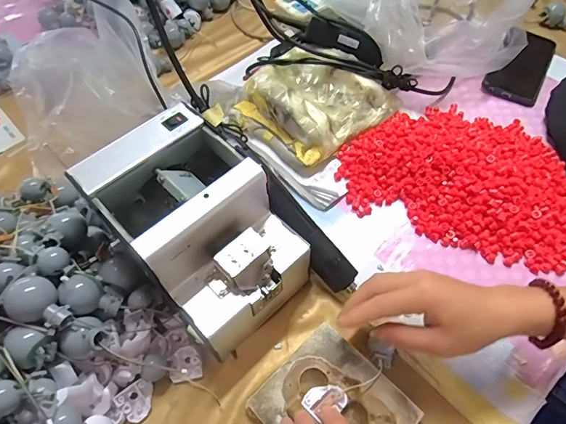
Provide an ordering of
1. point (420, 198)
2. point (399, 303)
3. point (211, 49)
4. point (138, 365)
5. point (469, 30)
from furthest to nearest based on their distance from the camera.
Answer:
point (211, 49), point (469, 30), point (420, 198), point (138, 365), point (399, 303)

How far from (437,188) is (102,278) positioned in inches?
15.16

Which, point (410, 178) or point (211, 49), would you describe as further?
point (211, 49)

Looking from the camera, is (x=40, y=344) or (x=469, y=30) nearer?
(x=40, y=344)

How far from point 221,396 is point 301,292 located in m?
0.130

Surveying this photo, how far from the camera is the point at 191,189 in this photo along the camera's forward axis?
37.0 cm

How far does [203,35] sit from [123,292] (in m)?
0.515

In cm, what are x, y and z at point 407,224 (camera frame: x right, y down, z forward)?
(15.0, 1.5, 48.9)

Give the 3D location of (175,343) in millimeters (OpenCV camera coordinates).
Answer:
(-106, 130, 404)

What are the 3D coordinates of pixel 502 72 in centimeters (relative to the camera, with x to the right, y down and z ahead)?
(35.7, -22.6, 65.6)

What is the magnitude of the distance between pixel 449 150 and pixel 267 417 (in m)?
0.371

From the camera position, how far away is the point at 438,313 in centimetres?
31.0

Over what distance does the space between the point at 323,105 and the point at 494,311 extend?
14.50 inches

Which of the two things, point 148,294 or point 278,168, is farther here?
point 278,168

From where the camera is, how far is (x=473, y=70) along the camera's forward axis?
60.5 centimetres

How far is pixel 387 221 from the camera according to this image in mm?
496

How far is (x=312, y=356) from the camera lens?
37.9cm

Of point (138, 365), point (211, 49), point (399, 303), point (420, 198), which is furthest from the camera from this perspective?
point (211, 49)

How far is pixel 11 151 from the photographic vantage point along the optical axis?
1.929ft

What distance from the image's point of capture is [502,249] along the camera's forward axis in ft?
1.495

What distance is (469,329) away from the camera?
30.5cm

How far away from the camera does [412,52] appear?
0.544 m

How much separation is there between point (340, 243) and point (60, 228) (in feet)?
0.963
